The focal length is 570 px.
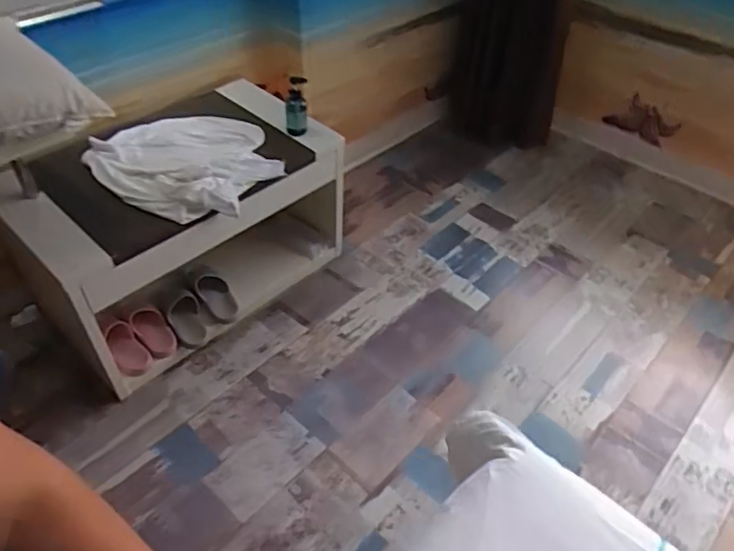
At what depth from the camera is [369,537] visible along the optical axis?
1.33 meters

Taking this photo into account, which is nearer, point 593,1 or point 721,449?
point 721,449

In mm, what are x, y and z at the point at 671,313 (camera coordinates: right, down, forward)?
(966, 121, 1808)

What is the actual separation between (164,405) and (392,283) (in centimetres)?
79.7

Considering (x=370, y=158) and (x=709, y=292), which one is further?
(x=370, y=158)

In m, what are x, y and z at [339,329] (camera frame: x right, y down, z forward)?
(-0.083, 0.163, 1.732)

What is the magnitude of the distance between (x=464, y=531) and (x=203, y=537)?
0.70 meters

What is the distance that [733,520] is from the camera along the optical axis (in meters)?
1.36

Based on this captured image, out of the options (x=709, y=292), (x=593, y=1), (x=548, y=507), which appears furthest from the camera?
(x=593, y=1)

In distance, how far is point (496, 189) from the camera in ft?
7.20

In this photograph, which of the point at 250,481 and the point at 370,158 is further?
the point at 370,158

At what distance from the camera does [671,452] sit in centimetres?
148.9

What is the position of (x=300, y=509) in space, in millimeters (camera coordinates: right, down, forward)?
(-158, 556, 1353)

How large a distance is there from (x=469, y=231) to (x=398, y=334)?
1.805 feet

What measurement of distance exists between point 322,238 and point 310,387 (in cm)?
51.9

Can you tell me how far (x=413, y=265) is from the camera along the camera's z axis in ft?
6.29

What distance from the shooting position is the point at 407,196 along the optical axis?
2.15 metres

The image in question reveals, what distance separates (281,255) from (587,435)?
41.00 inches

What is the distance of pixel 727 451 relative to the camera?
1.47m

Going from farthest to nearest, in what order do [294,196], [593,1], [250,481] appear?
1. [593,1]
2. [294,196]
3. [250,481]

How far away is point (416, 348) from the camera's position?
169.5cm

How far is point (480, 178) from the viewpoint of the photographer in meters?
2.21

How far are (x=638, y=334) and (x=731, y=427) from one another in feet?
1.18
